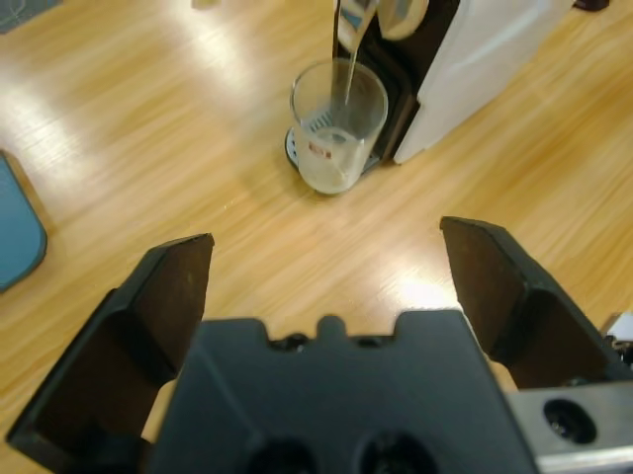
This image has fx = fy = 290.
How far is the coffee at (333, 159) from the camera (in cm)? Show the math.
True size ~ 5.7 cm
Endpoints: (301, 164), (366, 154)
Apparent size = sqrt((366 - 301)**2 + (164 - 154)**2) = 66 px
Distance = focal length * true size / apparent size = 290 * 5.7 / 66 = 25.0 cm
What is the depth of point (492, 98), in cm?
34.7
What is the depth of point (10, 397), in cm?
24.8
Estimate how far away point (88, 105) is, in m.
0.313
